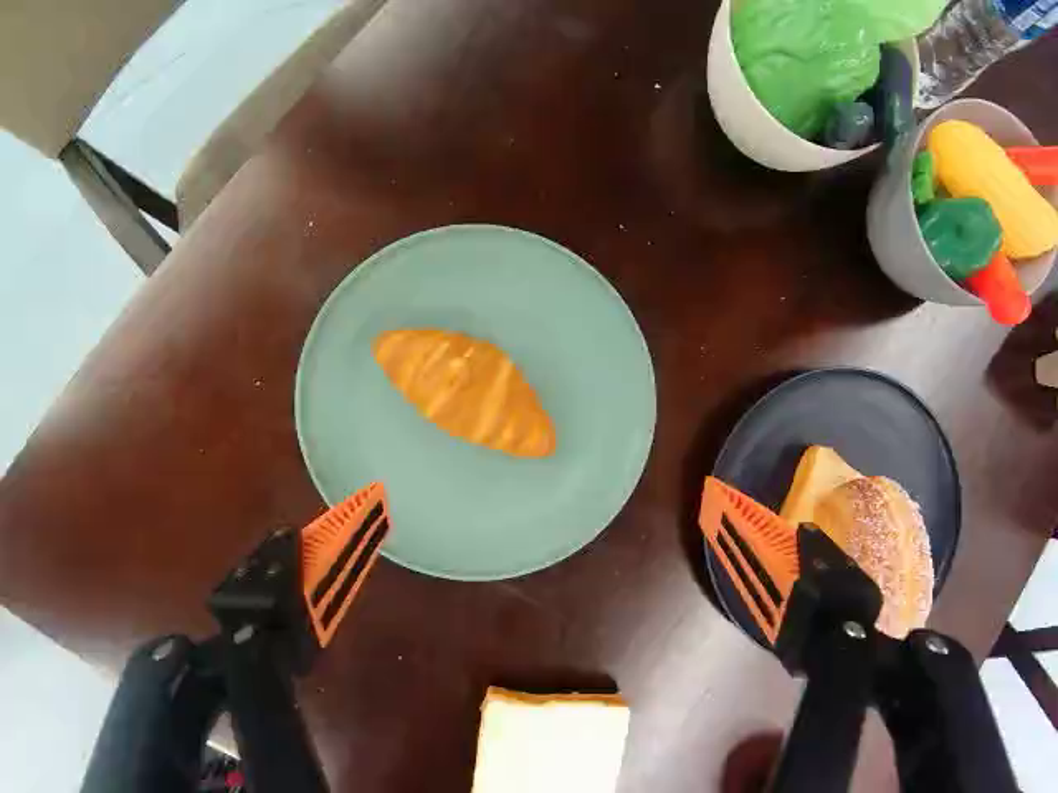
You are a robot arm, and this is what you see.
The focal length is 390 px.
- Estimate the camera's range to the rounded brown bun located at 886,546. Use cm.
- Looks like 27.2 centimeters.
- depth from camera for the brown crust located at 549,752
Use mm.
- 293 millimeters from the camera.
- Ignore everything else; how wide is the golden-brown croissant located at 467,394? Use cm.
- About 6.7 centimeters, judging by the image.
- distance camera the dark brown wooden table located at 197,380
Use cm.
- The camera is 27.4 centimeters from the dark brown wooden table located at 197,380.
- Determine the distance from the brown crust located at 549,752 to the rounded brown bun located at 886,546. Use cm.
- I'd say 28.8 centimeters.
